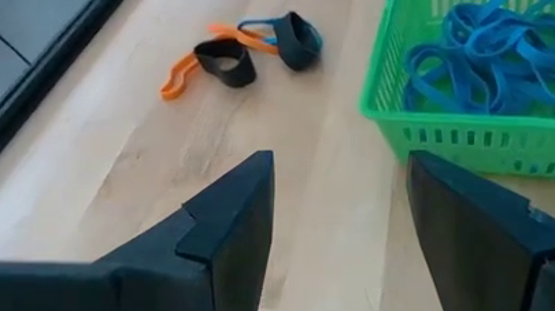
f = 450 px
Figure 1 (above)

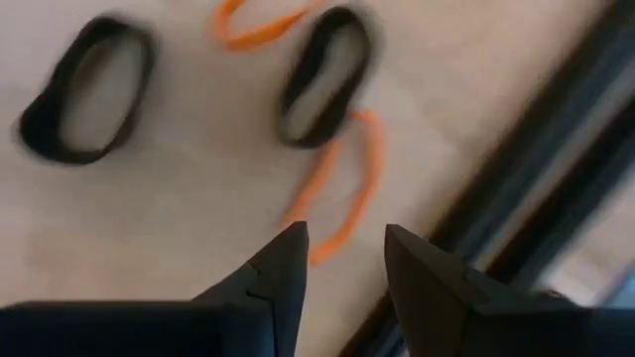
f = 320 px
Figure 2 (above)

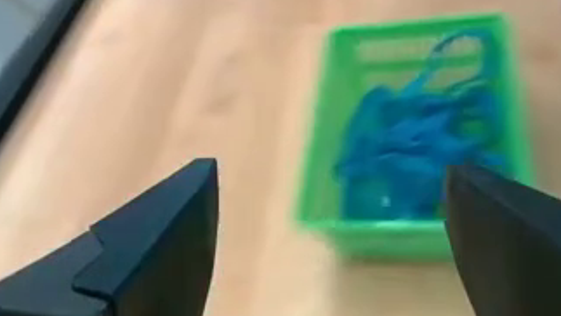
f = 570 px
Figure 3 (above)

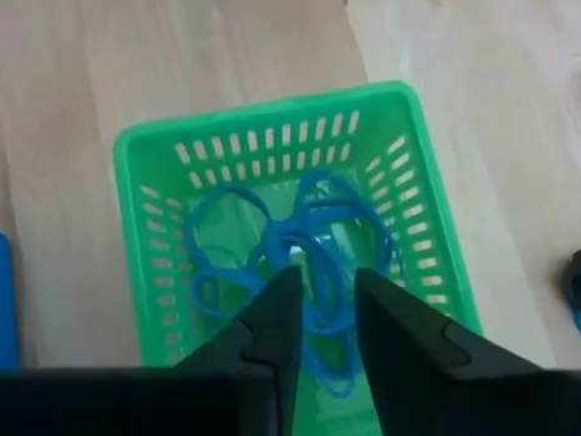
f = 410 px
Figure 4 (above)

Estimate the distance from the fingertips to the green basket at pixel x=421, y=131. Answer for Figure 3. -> 222 mm
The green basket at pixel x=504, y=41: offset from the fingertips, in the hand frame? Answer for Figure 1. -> 98 mm to the right / 4 mm up / 138 mm forward
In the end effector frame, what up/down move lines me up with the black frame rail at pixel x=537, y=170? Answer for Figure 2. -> 4 mm up
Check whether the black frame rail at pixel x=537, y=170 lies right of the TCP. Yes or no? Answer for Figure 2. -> yes
